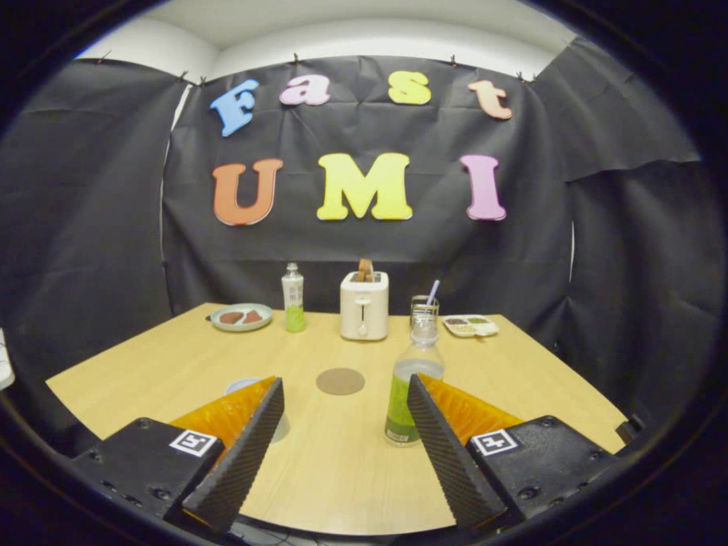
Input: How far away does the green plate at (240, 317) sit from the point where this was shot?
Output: 72.8 centimeters
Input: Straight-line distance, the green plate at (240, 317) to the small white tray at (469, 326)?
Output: 68.7 centimeters
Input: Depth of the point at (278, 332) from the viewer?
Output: 67.8 centimeters
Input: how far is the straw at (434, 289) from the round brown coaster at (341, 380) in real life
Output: 44.1 centimeters
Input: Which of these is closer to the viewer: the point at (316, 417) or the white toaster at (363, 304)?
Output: the point at (316, 417)
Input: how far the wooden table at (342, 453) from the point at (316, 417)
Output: 9.3 centimeters
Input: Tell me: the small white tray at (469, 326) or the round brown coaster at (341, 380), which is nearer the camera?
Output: the round brown coaster
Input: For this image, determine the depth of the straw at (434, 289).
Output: 75.9 centimeters
